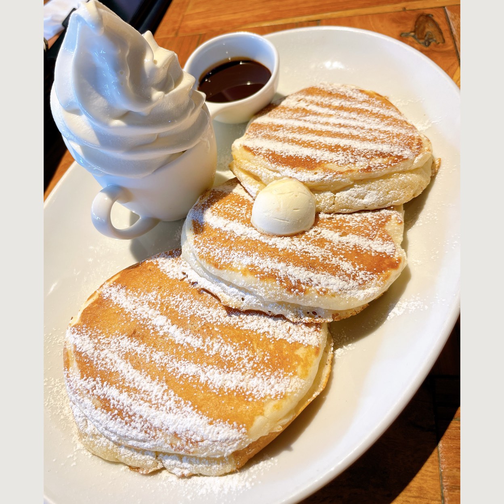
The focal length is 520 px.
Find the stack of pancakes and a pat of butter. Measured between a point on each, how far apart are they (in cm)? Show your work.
Stack of pancakes: pixel (248, 293), depth ≈ 25.5 cm
Pat of butter: pixel (284, 208), depth ≈ 25.6 cm
Offset in the image plane ≈ 4.6 cm
Depth offset = 25.6 - 25.5 = 0.1 cm
Straight-line distance = √(offset in the image plane² + depth offset²) = √(4.6² + 0.1²) = 4.6 cm
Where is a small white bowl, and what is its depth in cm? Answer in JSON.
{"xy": [230, 53], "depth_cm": 35.0}
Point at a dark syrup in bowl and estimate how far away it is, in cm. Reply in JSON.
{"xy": [234, 80], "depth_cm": 34.2}
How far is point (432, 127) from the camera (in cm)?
31.0
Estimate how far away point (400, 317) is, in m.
0.26
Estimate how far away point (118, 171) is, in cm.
25.8
